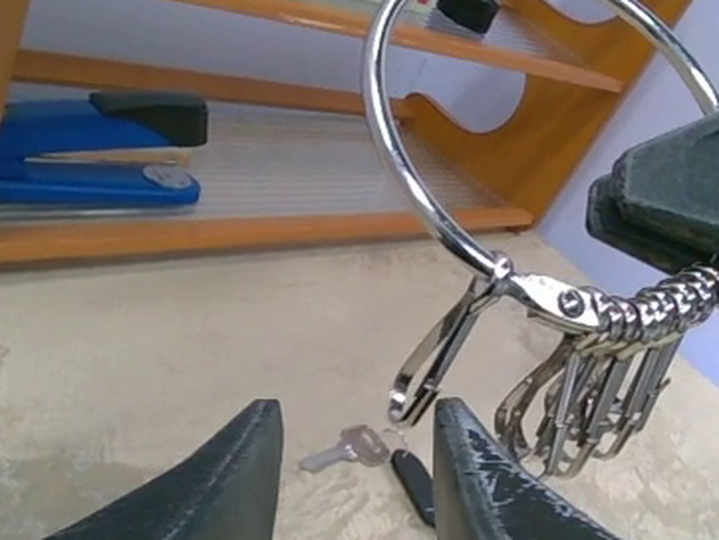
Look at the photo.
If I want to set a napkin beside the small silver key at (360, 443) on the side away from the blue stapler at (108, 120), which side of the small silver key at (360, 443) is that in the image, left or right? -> right
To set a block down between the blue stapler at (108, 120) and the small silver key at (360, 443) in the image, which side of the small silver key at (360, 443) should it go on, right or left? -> left
